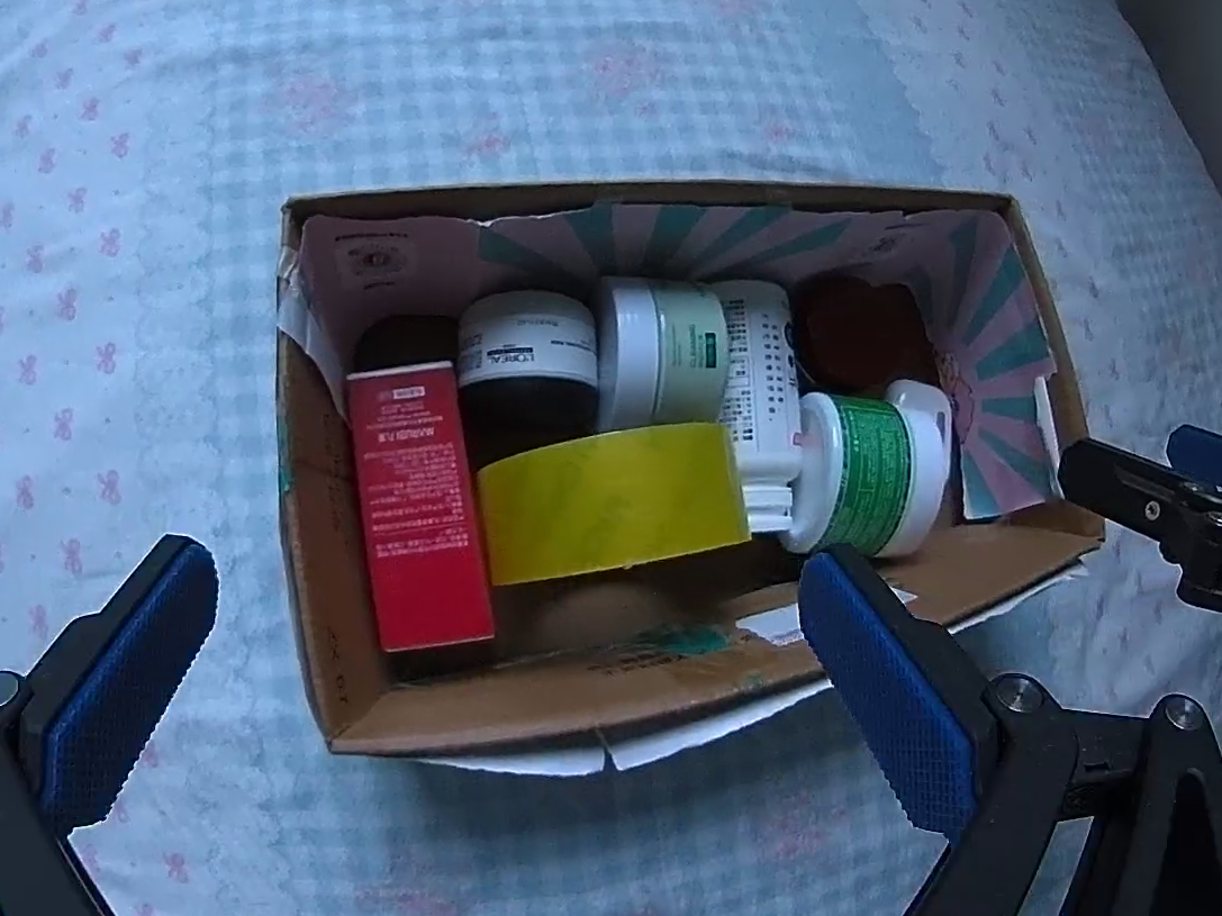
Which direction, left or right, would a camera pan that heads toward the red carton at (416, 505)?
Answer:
Left.
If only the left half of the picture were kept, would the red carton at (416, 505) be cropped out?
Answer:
No.
